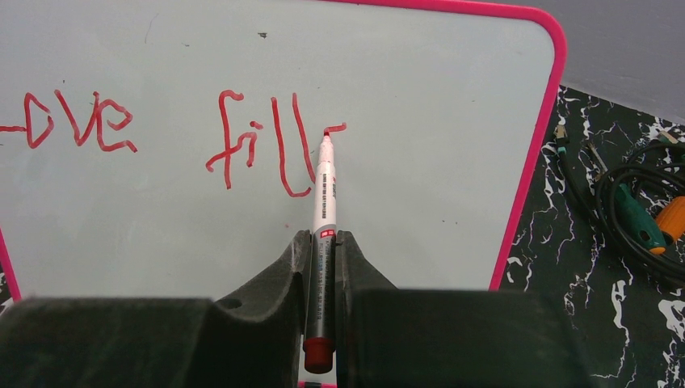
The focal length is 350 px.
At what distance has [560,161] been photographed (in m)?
0.437

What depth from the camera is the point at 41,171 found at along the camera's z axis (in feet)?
0.726

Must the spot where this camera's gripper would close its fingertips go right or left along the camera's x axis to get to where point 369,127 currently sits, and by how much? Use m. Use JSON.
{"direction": "right", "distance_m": 0.023}

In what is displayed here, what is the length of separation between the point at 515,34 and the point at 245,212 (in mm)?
184

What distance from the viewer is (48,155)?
0.217m

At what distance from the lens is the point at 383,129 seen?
20.0 centimetres

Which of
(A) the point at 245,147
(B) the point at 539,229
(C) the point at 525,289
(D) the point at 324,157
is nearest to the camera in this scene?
(D) the point at 324,157

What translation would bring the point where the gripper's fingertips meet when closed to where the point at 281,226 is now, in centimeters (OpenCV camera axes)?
(-3.2, 0.1, 7.8)

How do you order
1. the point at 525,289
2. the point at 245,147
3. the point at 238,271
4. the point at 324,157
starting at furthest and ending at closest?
the point at 525,289
the point at 238,271
the point at 245,147
the point at 324,157

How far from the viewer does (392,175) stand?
0.690 feet

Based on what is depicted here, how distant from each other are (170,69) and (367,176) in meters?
0.127

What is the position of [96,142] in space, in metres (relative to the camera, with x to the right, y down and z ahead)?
(-0.151, -0.034, 0.212)

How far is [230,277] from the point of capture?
244mm

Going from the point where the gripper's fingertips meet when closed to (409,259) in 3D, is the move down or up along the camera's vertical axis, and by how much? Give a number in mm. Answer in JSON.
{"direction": "down", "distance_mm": 24}

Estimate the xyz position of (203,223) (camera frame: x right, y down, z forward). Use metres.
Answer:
(-0.092, 0.017, 0.229)

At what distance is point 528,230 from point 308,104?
1.010ft

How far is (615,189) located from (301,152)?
372 millimetres

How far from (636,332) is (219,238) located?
1.302 ft

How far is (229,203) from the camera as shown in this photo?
0.731 feet

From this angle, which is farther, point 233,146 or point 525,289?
point 525,289

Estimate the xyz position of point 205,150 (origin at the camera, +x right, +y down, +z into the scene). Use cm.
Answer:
(-8.3, -2.8, 21.1)

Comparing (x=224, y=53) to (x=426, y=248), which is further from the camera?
(x=426, y=248)

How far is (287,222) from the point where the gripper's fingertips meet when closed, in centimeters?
8.2

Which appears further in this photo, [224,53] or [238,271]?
[238,271]

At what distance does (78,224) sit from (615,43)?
1.994 ft

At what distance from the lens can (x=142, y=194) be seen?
22.3cm

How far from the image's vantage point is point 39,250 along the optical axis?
243 mm
